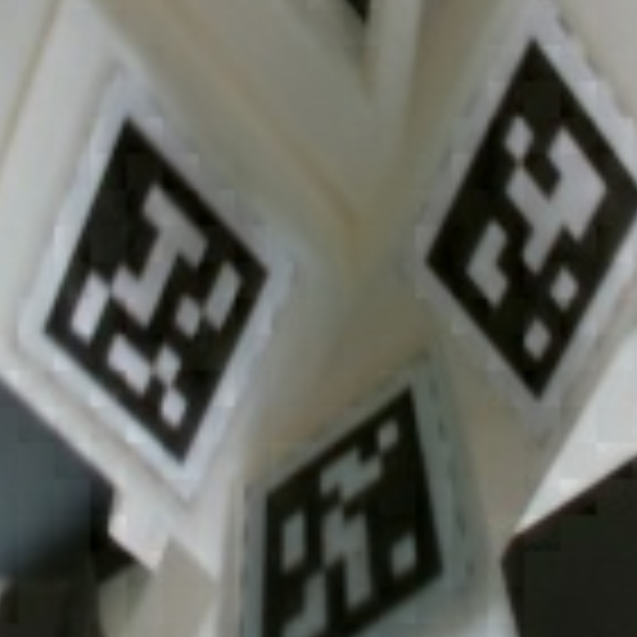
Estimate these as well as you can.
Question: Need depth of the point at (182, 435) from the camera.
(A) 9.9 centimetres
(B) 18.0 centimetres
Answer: (A)

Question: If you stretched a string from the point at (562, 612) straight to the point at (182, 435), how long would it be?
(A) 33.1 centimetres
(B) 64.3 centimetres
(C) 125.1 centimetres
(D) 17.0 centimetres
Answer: (D)

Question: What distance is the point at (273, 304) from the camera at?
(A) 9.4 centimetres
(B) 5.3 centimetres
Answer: (A)

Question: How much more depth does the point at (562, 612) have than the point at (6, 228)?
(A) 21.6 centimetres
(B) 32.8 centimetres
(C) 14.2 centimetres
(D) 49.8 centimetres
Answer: (C)

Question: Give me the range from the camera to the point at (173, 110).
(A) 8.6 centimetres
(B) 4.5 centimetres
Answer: (A)

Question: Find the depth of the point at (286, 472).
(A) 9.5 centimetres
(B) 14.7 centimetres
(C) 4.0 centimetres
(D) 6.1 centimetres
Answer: (A)

